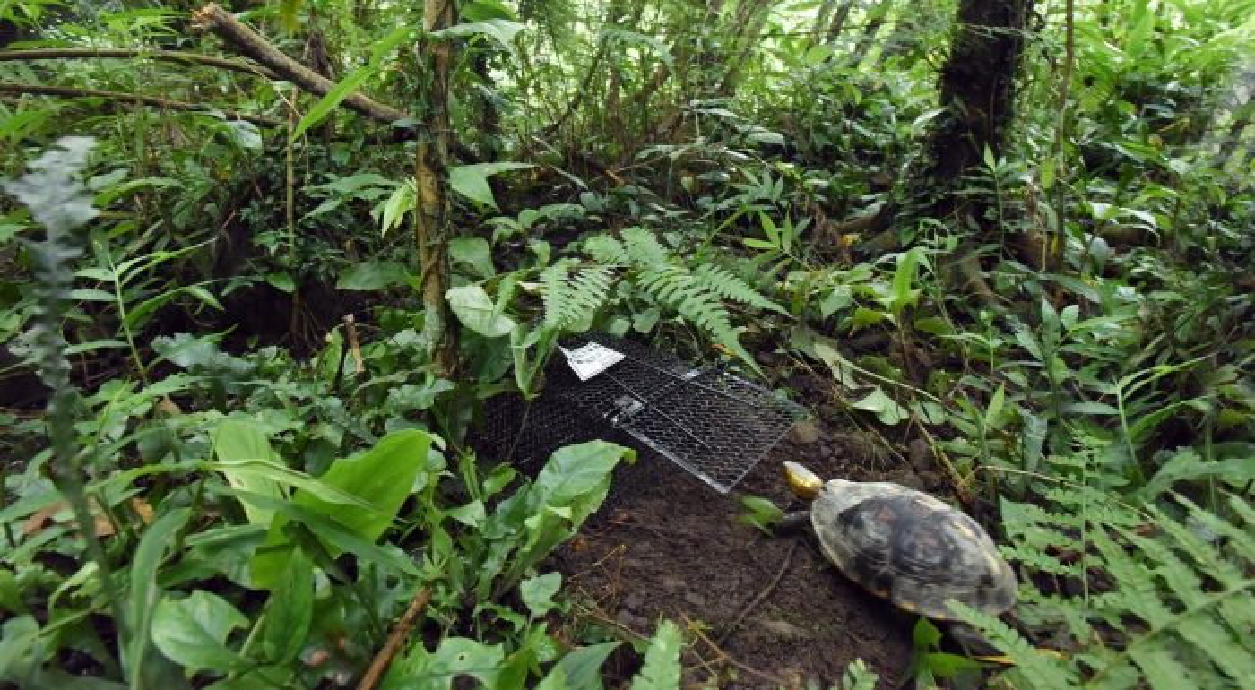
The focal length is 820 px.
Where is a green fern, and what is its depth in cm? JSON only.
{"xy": [682, 285], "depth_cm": 90.0}
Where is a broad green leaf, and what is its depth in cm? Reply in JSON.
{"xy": [323, 533], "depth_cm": 61.1}
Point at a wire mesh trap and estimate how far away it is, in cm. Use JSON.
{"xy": [642, 413], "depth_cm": 98.1}
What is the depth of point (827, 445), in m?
1.083
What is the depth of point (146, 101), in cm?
116.2
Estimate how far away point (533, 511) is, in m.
0.758
